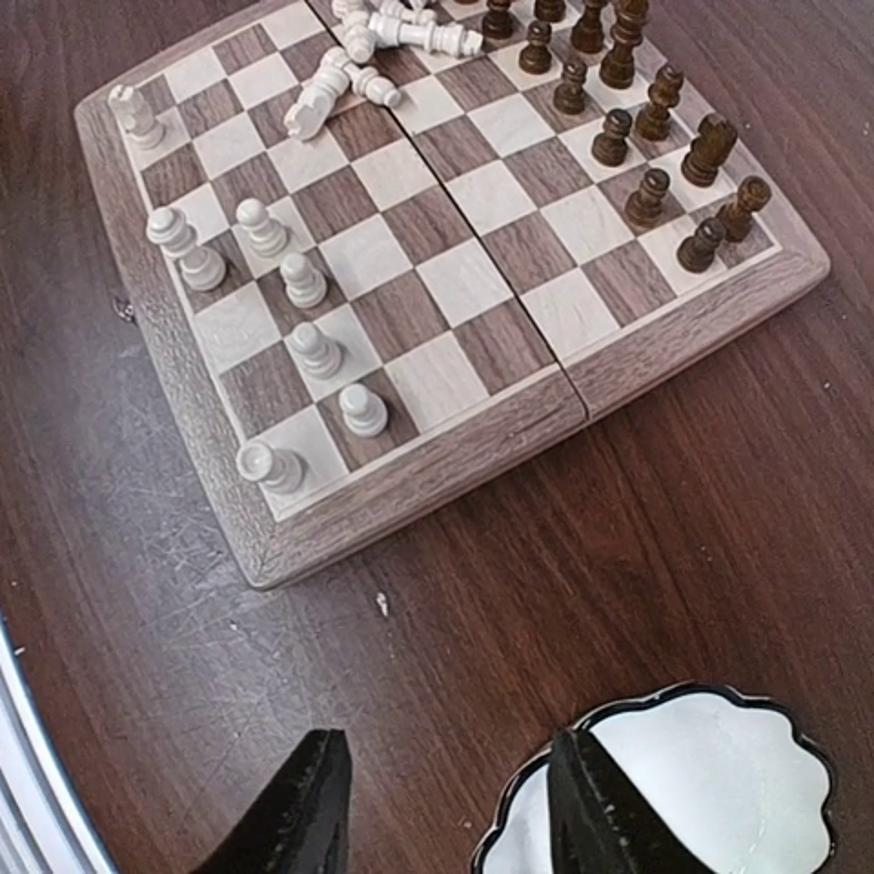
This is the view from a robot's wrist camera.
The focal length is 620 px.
1. How far left/right must the TCP travel to sit in line with the white bowl at (703, 767) (millimeters)? No need to be exact.
96 mm to the right
2. In the gripper's frame of reference, is the white bowl at (703, 767) up or down from the jaws' axis, and how much (millimeters)? No need to be exact.
104 mm down
3. How far should the end effector advance along its axis to be level with the white bowl at (703, 767) (millimeters)? No need to be exact.
64 mm
